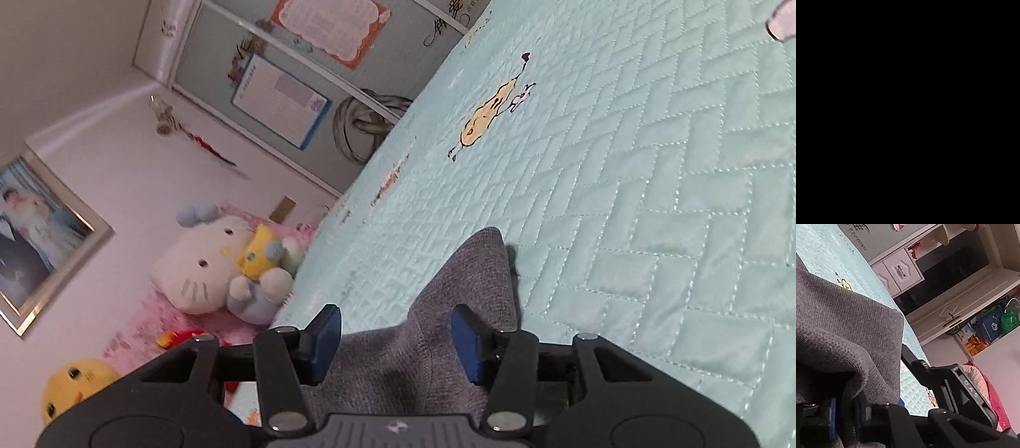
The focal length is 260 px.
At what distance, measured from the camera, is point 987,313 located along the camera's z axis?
2994mm

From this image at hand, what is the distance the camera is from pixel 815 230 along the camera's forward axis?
535mm

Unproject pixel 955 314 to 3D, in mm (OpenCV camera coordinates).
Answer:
(540, -238, 2897)

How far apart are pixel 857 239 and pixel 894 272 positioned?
0.461m

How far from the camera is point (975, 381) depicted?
5.994ft

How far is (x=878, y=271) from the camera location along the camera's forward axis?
7.626 ft

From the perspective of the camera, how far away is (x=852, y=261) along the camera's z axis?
0.815 m

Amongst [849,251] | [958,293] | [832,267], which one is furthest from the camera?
[958,293]

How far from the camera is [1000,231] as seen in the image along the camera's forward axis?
2.802 meters

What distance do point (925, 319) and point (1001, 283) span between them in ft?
3.373

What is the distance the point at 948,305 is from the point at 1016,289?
35.66 inches

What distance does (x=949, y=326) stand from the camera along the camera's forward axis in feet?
9.008

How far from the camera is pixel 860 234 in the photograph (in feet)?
6.866

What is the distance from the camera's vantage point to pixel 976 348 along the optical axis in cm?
286.7

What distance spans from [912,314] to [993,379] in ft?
5.031

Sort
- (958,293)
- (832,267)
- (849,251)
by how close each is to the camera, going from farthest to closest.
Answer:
(958,293) > (849,251) > (832,267)

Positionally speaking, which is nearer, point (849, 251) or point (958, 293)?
point (849, 251)

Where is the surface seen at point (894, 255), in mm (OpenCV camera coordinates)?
(-102, -732, 2290)

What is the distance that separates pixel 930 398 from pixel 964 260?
4.104 meters

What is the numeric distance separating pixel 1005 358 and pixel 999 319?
21.35 inches

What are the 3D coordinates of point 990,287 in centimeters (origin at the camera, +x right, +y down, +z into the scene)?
(99.9, -54.5, 292.3)

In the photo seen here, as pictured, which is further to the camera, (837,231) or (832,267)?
(837,231)
